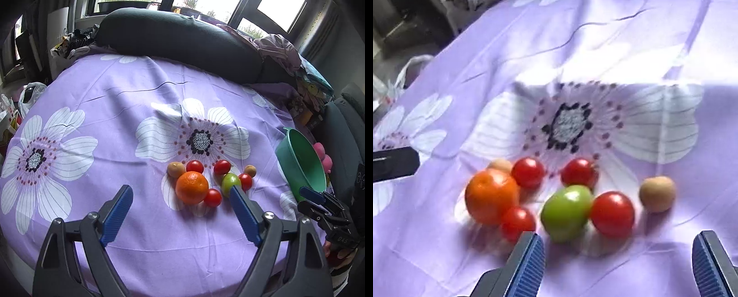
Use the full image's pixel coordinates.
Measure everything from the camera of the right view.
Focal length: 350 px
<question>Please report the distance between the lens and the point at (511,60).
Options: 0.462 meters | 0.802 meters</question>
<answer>0.462 meters</answer>
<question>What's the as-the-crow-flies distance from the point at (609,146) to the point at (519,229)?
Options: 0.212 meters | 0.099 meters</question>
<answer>0.099 meters</answer>
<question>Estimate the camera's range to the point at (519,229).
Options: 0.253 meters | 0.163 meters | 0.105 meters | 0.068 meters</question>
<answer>0.253 meters</answer>
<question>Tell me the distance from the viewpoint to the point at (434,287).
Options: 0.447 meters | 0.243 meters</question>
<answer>0.243 meters</answer>
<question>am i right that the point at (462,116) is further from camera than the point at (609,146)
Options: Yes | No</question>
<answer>Yes</answer>
